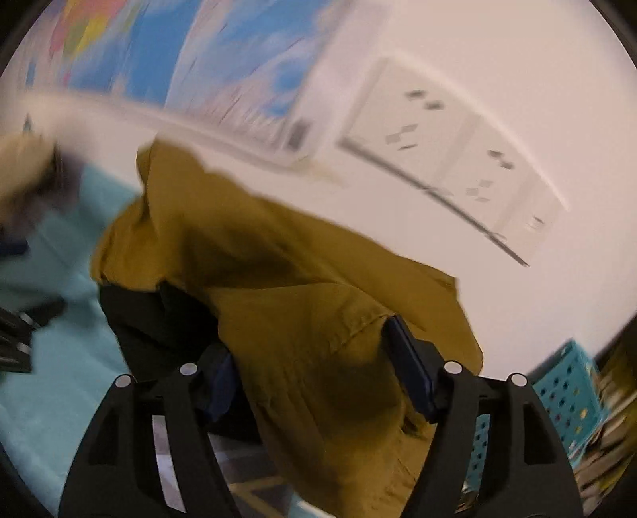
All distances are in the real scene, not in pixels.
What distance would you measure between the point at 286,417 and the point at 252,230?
0.334ft

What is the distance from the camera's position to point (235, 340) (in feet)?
0.342

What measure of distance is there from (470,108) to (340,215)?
0.167m

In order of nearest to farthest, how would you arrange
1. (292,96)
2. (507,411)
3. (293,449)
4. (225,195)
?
(507,411)
(293,449)
(225,195)
(292,96)

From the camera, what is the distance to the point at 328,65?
5.94 inches

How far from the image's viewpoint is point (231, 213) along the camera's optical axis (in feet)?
0.450

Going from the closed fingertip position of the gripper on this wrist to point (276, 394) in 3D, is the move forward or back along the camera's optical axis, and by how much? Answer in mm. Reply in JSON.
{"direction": "back", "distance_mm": 29}

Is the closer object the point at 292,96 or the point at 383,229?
the point at 292,96

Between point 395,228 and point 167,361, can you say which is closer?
point 167,361

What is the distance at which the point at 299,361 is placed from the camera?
0.355ft

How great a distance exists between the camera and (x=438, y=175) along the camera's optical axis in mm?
195

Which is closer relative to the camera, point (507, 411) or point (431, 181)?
point (507, 411)

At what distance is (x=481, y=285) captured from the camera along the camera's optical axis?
261mm

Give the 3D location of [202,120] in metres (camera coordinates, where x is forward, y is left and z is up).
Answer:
(0.194, 0.119, 0.148)

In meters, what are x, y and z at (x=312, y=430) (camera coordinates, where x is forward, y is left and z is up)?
(0.095, 0.004, -0.075)

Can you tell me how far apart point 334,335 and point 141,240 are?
0.136 m

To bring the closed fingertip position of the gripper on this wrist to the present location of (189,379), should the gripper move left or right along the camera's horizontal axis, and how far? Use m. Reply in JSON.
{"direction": "left", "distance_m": 0.046}

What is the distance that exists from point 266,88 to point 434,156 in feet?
0.530

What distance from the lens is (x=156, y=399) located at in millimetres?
60

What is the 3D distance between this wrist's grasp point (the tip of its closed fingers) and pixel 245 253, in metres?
0.064

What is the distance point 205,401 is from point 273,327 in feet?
0.171

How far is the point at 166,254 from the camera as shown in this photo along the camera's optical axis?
13.0 centimetres

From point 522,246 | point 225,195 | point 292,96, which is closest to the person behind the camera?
point 225,195

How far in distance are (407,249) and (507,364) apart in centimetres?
37.3

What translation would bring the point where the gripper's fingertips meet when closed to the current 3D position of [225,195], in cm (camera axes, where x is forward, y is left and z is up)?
(1.0, 6.0, 8.1)

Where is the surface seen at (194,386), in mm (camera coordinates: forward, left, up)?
(69, 43, -41)

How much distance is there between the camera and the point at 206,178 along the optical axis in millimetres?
137
